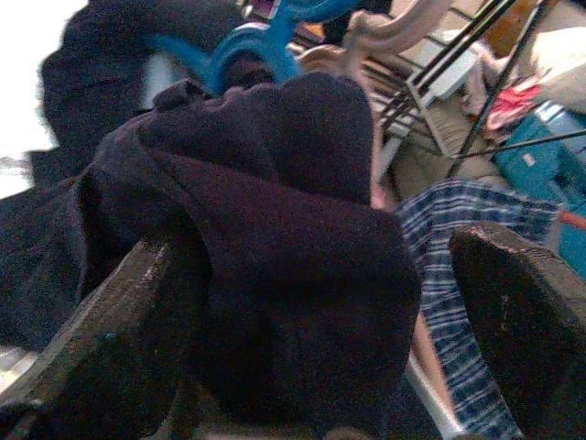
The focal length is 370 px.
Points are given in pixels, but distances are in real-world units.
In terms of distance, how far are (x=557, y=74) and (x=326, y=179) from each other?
1.046m

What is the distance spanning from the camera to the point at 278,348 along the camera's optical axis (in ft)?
0.303

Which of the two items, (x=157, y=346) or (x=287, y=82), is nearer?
(x=157, y=346)

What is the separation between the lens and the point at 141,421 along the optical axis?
0.222 feet

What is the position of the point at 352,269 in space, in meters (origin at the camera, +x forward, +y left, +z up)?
(0.088, -0.014, -0.013)

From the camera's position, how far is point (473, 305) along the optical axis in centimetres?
8.8

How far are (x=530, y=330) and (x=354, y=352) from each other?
39mm

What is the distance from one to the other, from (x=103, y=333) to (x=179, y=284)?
0.017 m

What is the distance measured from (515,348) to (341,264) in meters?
0.039

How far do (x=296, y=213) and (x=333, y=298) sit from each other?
0.077ft

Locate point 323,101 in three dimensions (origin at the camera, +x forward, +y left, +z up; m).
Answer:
(0.088, -0.007, 0.027)

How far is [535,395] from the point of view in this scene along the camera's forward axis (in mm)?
68

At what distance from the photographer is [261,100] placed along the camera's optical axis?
0.089 metres

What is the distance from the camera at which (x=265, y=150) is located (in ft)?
0.292

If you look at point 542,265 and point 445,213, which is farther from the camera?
point 445,213

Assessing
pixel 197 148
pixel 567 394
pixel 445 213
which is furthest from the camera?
pixel 445 213

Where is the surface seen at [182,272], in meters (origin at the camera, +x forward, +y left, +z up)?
(0.074, 0.022, -0.012)

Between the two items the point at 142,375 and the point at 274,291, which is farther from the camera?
the point at 274,291

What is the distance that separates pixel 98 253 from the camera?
0.313 feet

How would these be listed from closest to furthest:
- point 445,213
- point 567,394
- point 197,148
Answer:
point 567,394 → point 197,148 → point 445,213

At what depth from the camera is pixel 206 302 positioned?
0.088 m

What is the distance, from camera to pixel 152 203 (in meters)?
0.083

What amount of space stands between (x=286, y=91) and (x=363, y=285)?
5.1 centimetres
